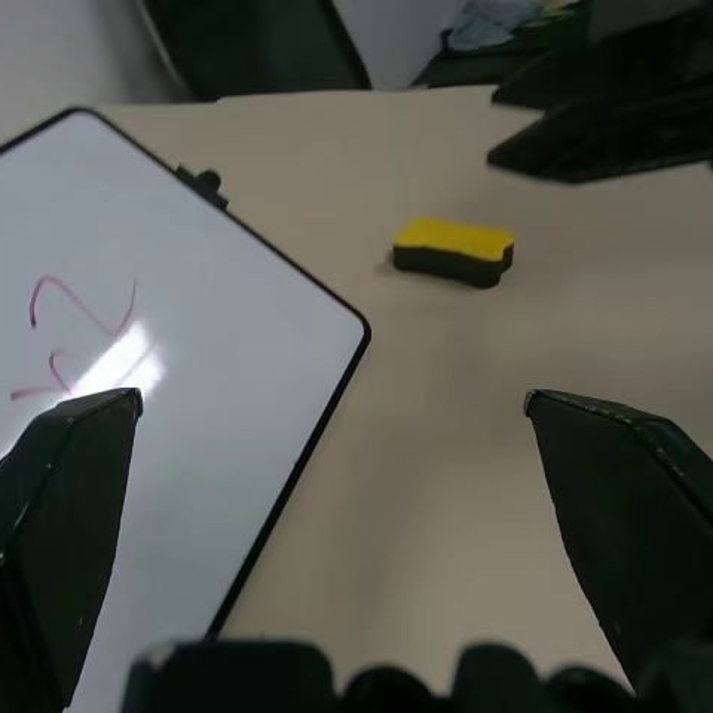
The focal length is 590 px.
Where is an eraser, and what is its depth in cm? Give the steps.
Location: (452, 250)
Edge pixels: (448, 278), (456, 222)
Size in pixels = √((456 - 448)² + (278 - 222)²) = 57 px
Actual size ≈ 4.1 cm
Depth = focal length · actual size / size in pixels = 590 · 4.1 / 57 = 42.4 cm
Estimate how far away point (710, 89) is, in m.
0.169
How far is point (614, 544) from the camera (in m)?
0.078
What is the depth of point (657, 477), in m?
0.069
